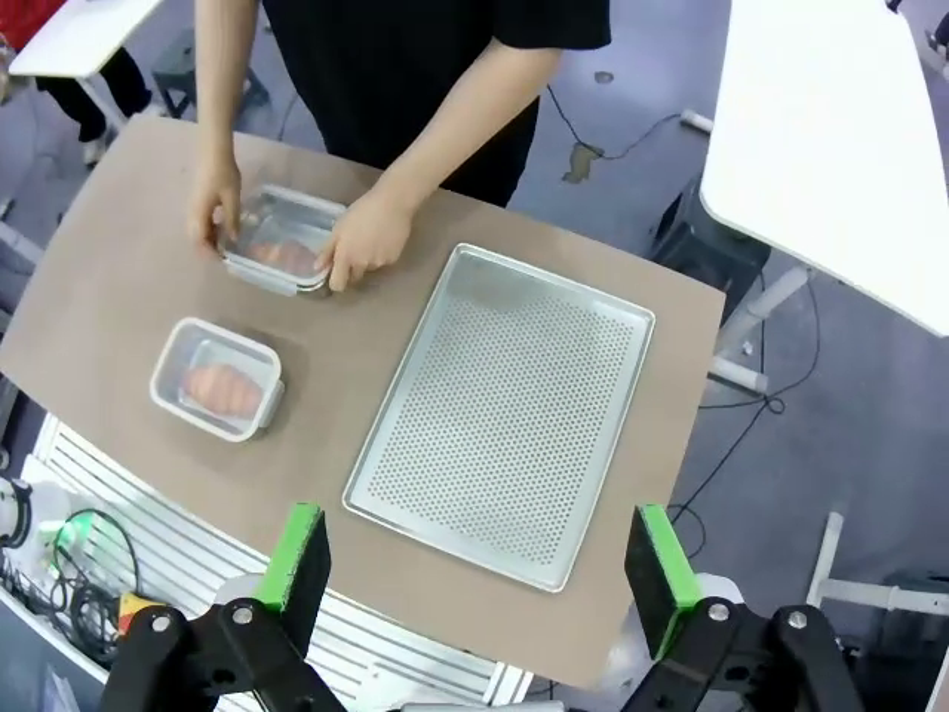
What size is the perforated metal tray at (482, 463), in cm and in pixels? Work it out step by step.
Real size: about 40.5 cm
Opposite edges: (449, 552), (555, 276)
Size in the image = sqrt((555 - 449)^2 + (552 - 276)^2) = 296 px
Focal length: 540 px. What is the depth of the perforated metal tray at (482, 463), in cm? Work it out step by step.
Depth = focal length * real size / size in the image = 540 * 40.5 / 296 = 73.9 cm
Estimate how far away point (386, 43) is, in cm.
59.0
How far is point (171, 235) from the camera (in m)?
0.794
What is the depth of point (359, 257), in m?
0.656
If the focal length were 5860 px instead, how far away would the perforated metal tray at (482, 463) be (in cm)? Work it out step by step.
Depth = focal length * real size / size in the image = 5860 * 40.5 / 296 = 801.8 cm
